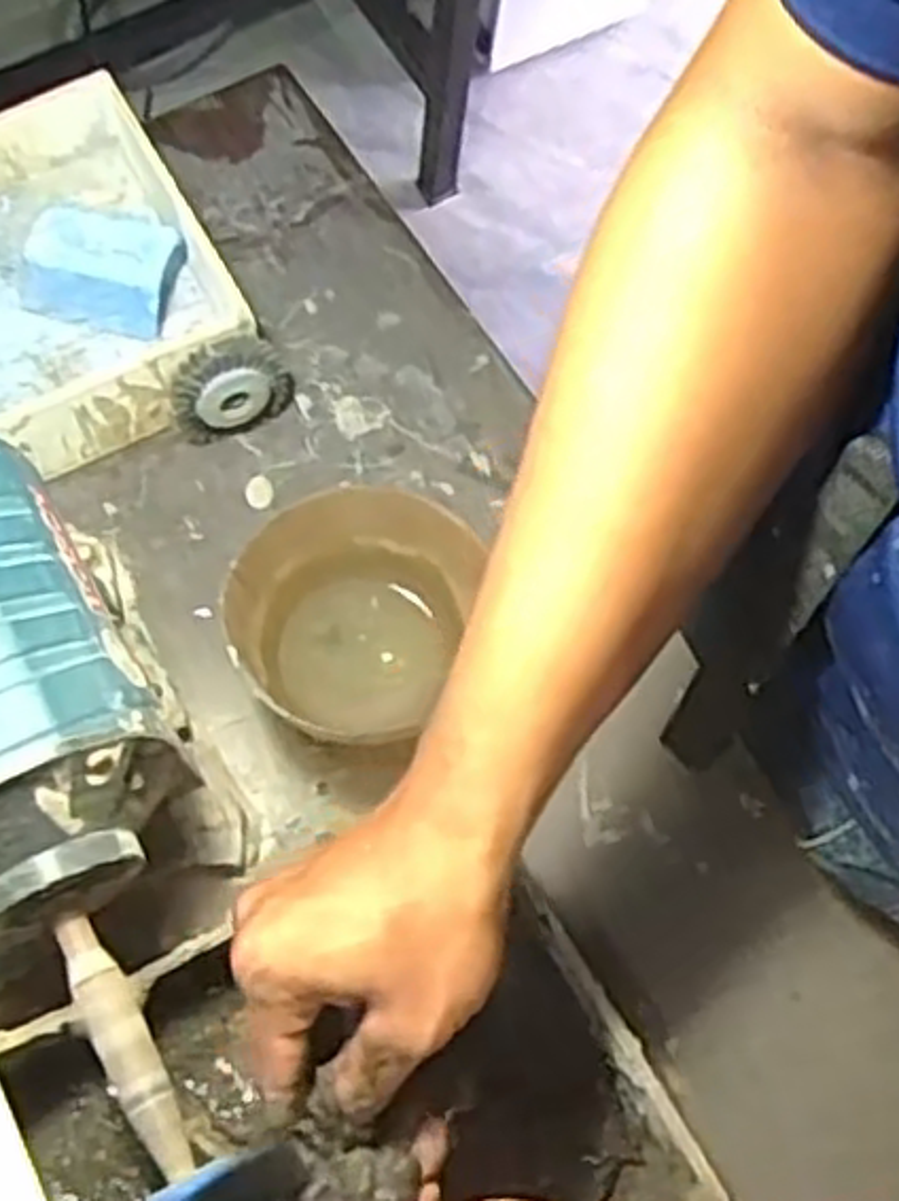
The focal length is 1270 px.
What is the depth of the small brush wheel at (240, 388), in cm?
67.7
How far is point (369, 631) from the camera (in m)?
0.573
